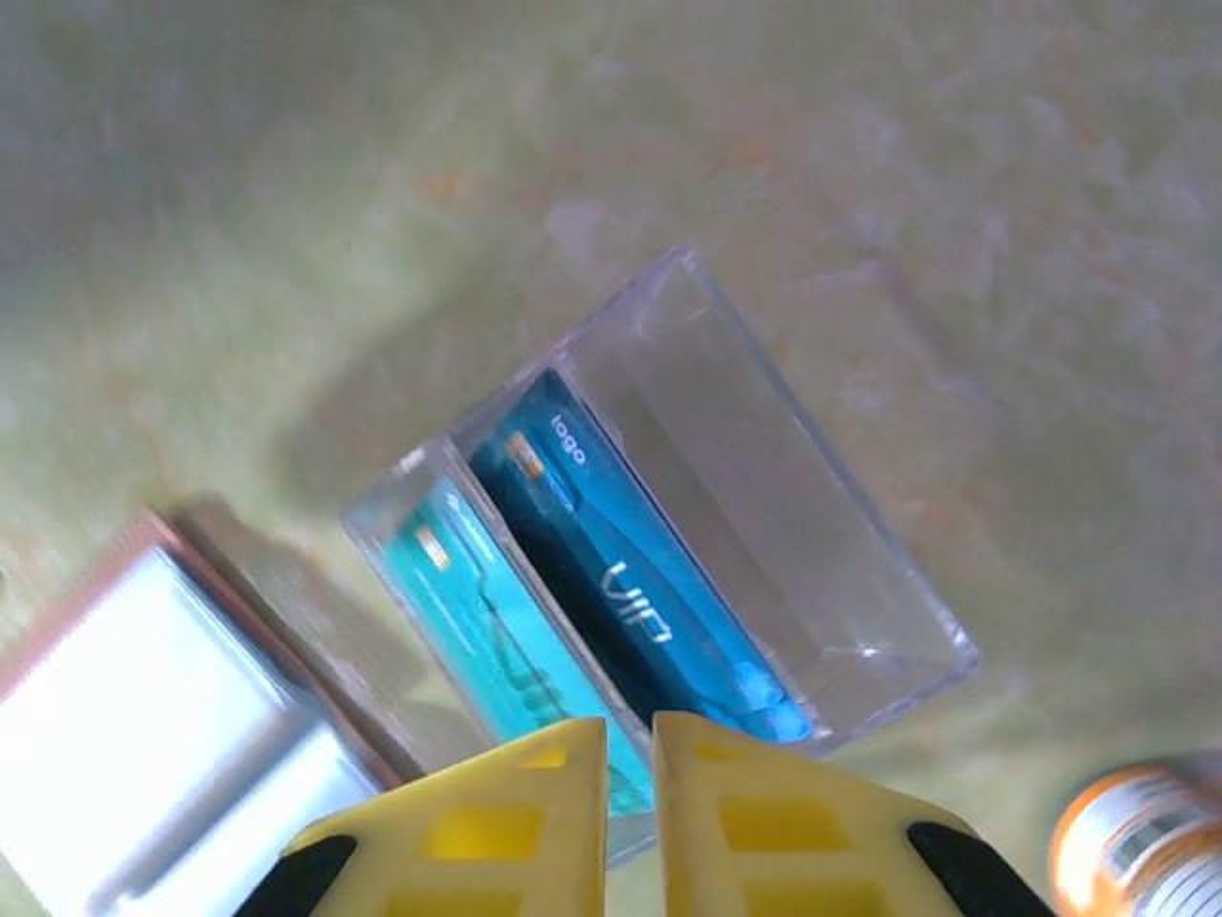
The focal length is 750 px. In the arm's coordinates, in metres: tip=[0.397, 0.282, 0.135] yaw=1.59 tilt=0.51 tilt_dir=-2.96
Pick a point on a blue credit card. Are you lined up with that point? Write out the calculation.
Blue credit card: at (579, 511)
Where the gripper would land: (659, 642)
Gap right in the image: about -0.017 m
Gap up in the image: about 0.030 m
Image right, in the arm's axes = (cos(yaw), sin(yaw)) = (cos(1.59), sin(1.59)) = (-0.019, 1.000)
Image up, in the arm's axes = (-sin(yaw), cos(yaw)) = (-1.000, -0.019)
Move = gap right * image right + gap up * image up = -0.017 * (-0.019, 1.000) + 0.030 * (-1.000, -0.019) = (-0.030, -0.018) m
New position = tip + move = (0.397, 0.282) + (-0.030, -0.018) = (0.367, 0.264) m
Distance to move = sqrt((-0.030)^2 + (-0.018)^2) = 0.035 m
Lined up (within 0.02 m)? 0.035 >= 0.02, so no
